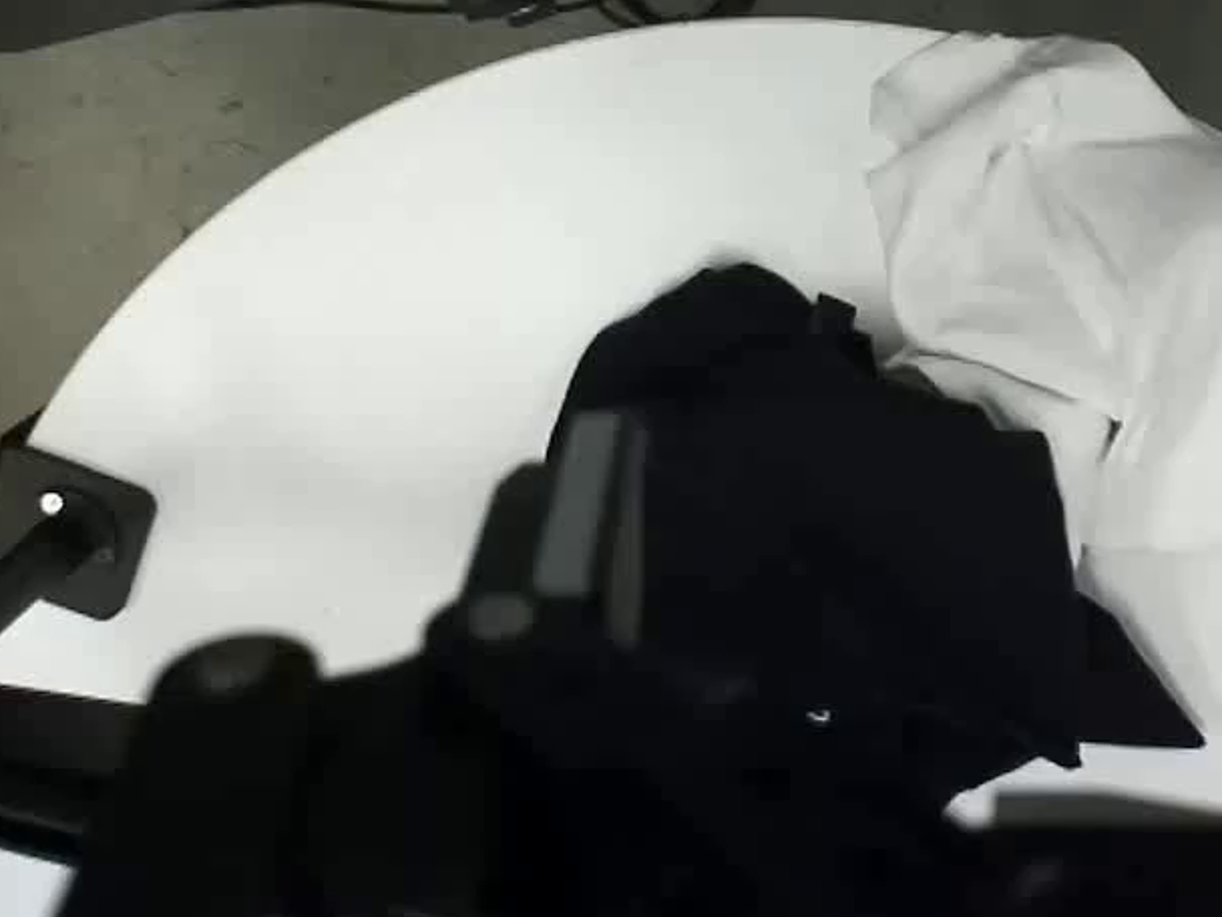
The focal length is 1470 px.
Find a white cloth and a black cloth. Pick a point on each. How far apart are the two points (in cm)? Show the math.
White cloth: pixel (1102, 238), depth: about 69.2 cm
Black cloth: pixel (861, 596), depth: about 69.1 cm
Difference in the image plane: about 20.3 cm
Depth difference = 69.2 - 69.1 = 0.1 cm
Total distance = sqrt(difference in the image plane^2 + depth difference^2) = sqrt(20.3^2 + 0.1^2) = 20.3 cm
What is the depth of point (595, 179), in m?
0.748
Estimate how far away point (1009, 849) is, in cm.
8.6
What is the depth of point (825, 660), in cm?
69.9
